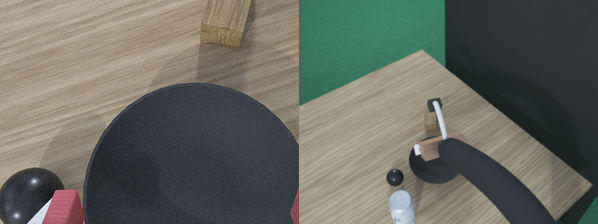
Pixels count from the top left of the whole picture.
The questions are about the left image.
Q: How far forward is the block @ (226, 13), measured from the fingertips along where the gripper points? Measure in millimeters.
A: about 209 mm
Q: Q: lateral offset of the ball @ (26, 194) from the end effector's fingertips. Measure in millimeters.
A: left 128 mm
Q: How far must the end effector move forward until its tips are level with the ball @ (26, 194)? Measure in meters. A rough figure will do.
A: about 0.07 m
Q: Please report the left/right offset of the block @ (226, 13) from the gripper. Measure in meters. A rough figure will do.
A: right 0.05 m
